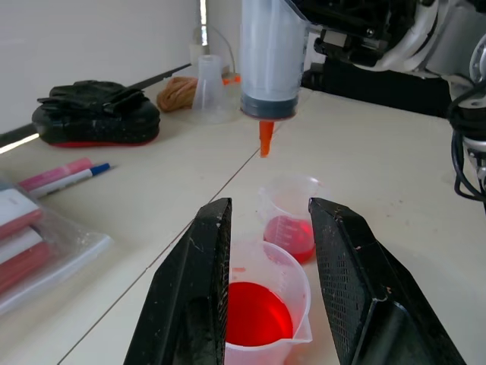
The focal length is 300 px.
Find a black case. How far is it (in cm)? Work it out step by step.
Location: (95, 115)
Opposite edges: (32, 114), (158, 111)
Apparent size = sqrt((158 - 32)^2 + (114 - 111)^2) = 126 px
Physical size: about 21.6 cm
Distance from the camera = focal length * physical size / apparent size = 300 * 21.6 / 126 = 51.4 cm
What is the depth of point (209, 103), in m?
0.625
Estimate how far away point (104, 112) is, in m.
0.506
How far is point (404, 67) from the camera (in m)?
0.223
